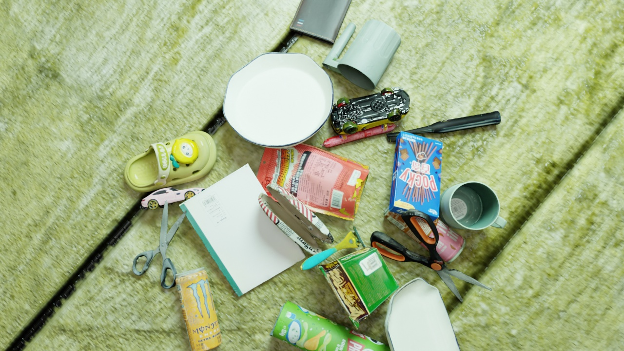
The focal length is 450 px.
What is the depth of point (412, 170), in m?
0.800
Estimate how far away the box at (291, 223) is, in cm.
81.2
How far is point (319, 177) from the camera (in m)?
0.804
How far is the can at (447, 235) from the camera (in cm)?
82.1
